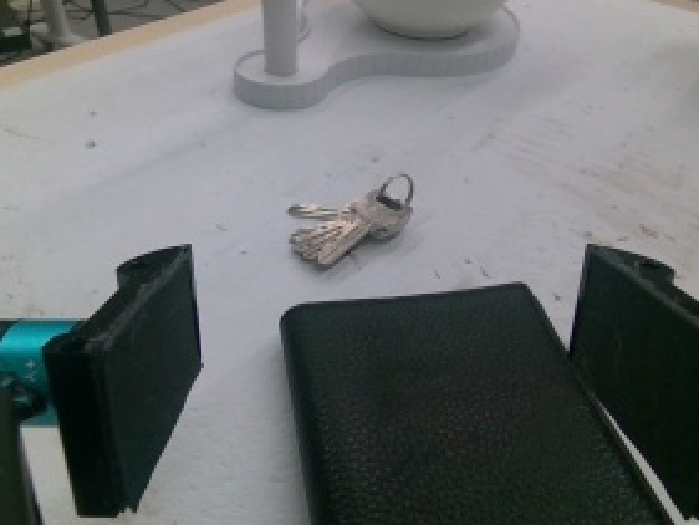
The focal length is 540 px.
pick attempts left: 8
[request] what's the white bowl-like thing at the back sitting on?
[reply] it's sitting on a white base with a curvy edge.
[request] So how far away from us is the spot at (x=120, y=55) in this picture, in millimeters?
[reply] 364 millimeters.
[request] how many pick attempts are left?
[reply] 8 pick attempts
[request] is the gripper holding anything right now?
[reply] no, its jaws are open and it doesn't seem to be gripping anything.
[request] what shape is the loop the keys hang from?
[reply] a round ring
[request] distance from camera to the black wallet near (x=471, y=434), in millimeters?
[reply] 153 millimeters.
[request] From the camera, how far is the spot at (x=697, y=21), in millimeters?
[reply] 500 millimeters.
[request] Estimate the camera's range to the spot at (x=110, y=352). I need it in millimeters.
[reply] 71 millimeters.
